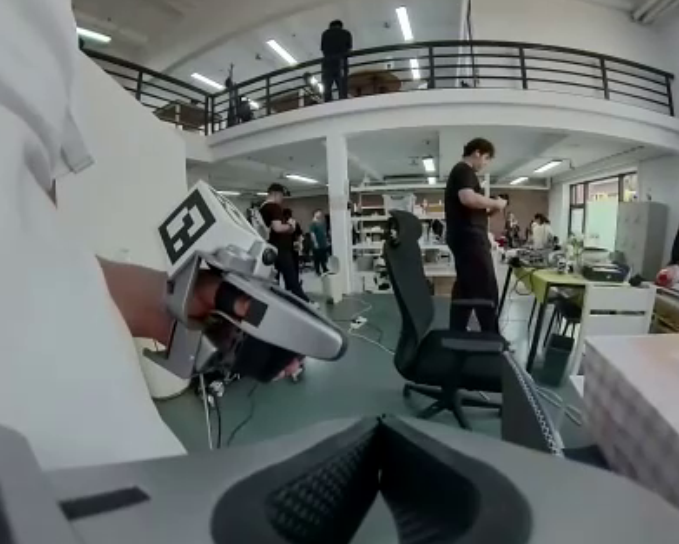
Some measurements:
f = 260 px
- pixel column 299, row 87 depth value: 4.03 m
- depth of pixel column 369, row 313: 3.18 m
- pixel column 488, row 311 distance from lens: 1.89 m
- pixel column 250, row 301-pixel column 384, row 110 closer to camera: pixel column 250, row 301
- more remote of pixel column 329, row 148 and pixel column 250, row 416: pixel column 329, row 148
